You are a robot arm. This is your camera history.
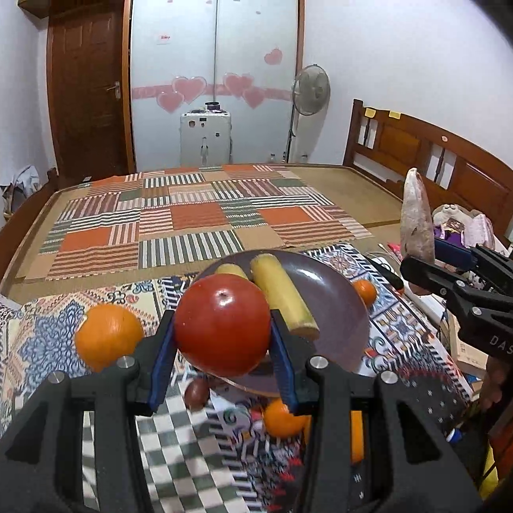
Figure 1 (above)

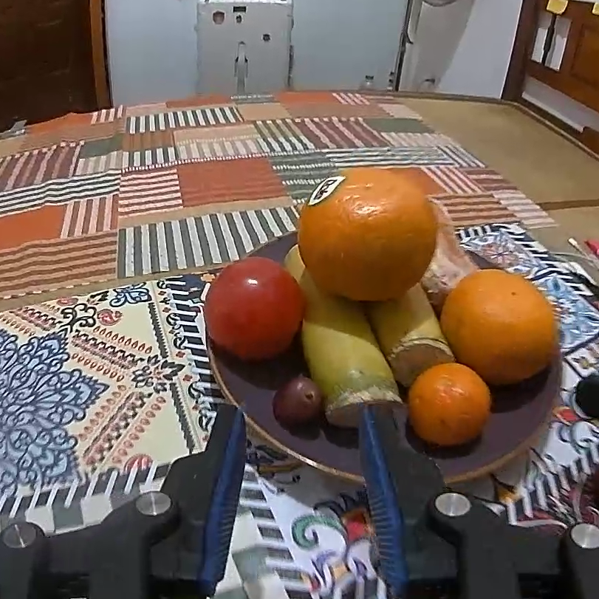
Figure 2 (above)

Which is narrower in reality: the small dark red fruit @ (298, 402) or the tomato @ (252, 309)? The small dark red fruit.
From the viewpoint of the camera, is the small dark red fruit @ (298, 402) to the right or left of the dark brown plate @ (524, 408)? Left.
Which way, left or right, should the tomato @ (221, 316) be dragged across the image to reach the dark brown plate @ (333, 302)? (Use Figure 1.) Right.
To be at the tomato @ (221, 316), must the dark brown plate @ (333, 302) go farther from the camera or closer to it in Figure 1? Closer.
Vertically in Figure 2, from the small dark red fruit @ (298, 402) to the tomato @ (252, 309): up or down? Up.
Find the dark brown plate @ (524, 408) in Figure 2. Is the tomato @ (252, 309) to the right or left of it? Left.
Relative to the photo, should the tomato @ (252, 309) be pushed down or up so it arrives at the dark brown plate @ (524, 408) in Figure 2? Down.
